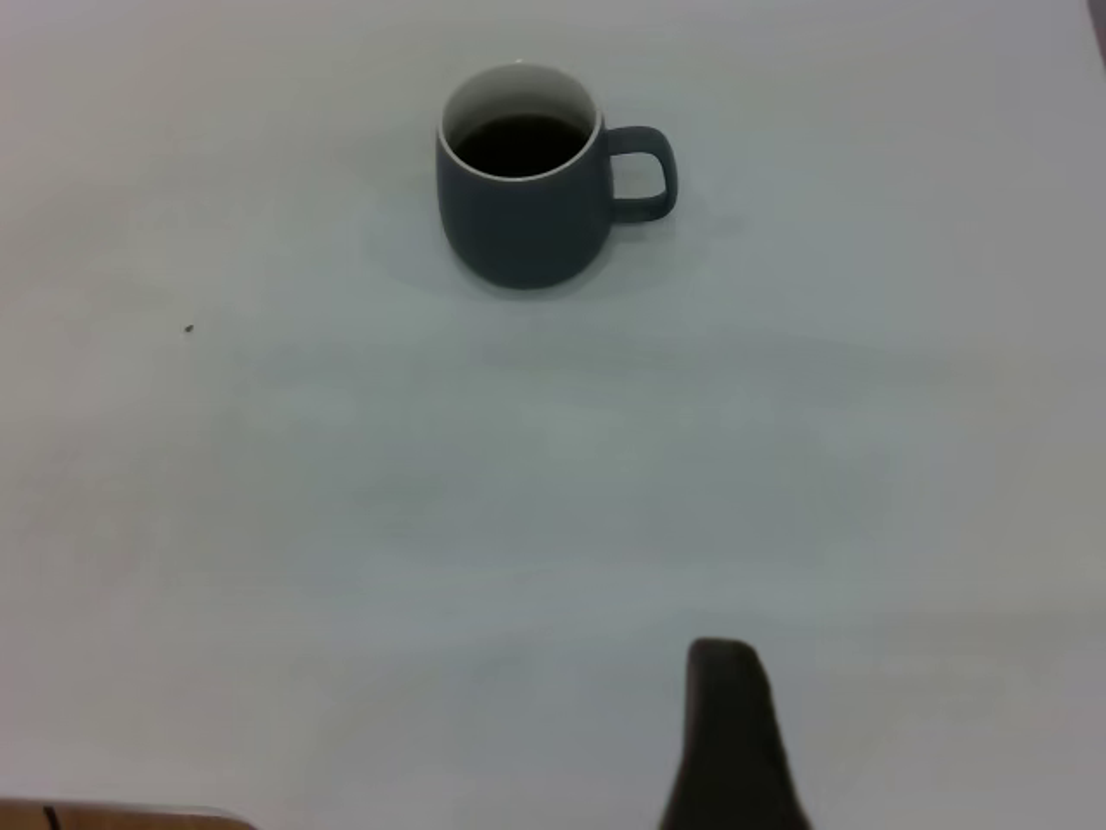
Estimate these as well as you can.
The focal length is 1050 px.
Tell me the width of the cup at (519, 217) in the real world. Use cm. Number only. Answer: 10.1
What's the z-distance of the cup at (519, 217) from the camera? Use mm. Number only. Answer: 522
